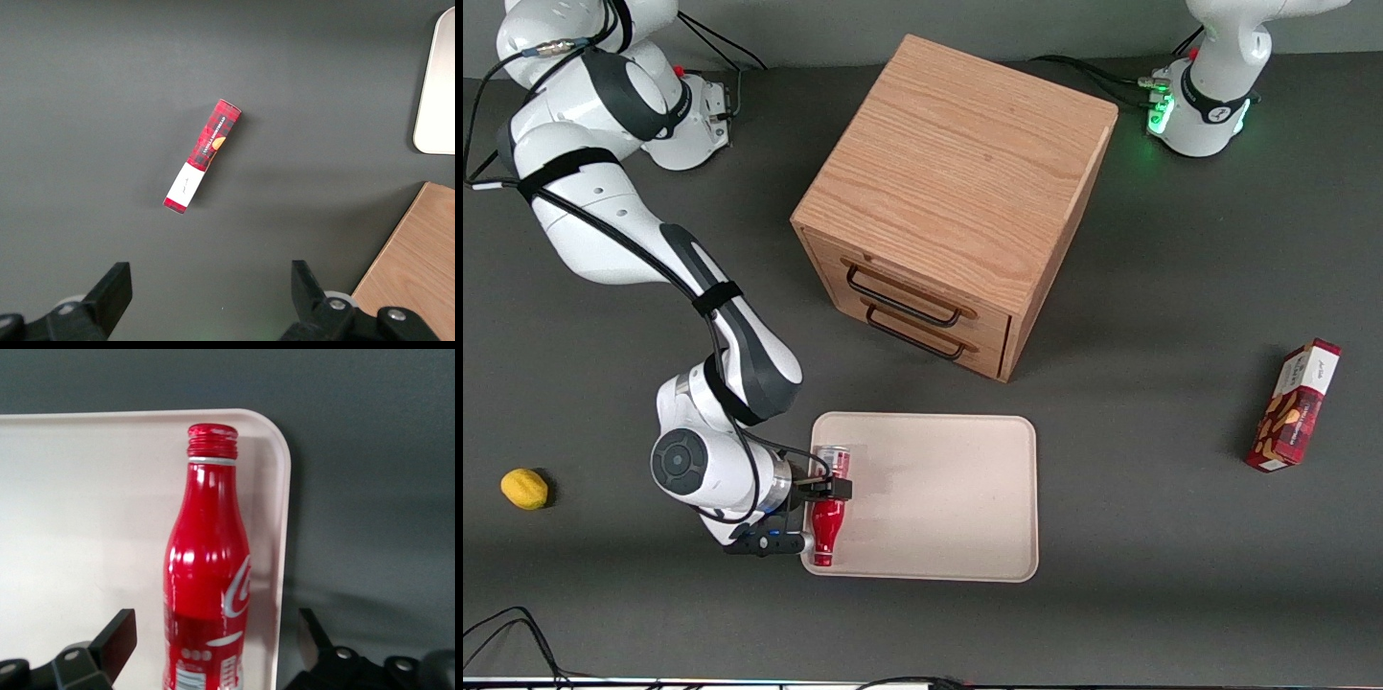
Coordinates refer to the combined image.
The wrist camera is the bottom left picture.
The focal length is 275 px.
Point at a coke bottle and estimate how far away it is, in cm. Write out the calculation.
Pixel: (206, 583)
Edge pixels: (165, 556), (250, 556)
Size in pixels = 250 − 165 = 85 px
True size ≈ 4.8 cm
Distance from the camera = focal length × true size ÷ size in pixels = 275 × 4.8 ÷ 85 = 15.5 cm
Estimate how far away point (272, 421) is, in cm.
17.6
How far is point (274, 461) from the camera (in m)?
0.175
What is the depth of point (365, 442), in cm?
16.4
